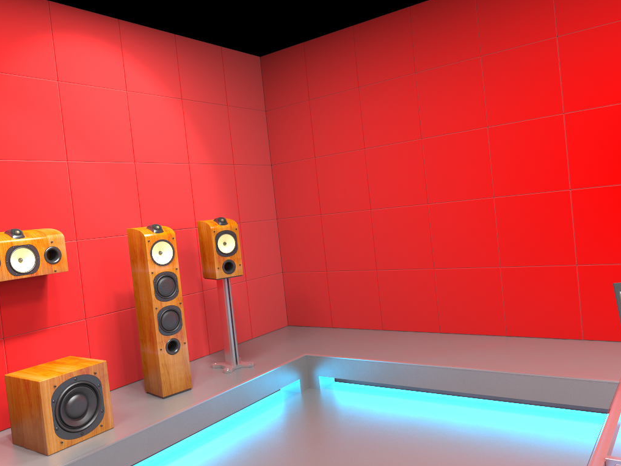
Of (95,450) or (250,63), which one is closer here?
(95,450)

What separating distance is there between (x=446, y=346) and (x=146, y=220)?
2.29 m

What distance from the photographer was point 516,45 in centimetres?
367

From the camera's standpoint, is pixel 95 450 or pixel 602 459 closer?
pixel 602 459

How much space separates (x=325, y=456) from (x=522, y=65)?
280 centimetres

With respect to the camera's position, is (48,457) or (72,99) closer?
(48,457)

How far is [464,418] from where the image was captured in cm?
313

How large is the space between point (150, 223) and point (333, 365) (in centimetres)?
164

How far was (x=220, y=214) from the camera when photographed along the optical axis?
175 inches

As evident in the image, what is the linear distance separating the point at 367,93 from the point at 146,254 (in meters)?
2.22

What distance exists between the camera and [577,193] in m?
3.53

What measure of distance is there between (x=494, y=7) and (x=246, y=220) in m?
2.52

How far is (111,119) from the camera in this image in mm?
3665

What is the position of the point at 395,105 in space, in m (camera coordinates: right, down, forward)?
(0.67, -0.99, 4.23)

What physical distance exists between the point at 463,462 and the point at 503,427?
47cm

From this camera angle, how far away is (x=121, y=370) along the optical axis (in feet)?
11.8

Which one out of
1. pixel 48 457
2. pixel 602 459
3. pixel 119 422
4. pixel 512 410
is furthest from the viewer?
pixel 512 410

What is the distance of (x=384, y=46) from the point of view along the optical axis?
13.9ft

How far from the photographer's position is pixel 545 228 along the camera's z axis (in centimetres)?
367

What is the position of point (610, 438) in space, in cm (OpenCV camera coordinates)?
(68, 47, 123)

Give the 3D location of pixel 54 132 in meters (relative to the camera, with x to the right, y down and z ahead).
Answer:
(-1.58, -0.62, 3.34)

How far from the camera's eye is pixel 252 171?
4.79m

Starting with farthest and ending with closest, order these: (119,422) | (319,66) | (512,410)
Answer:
1. (319,66)
2. (512,410)
3. (119,422)
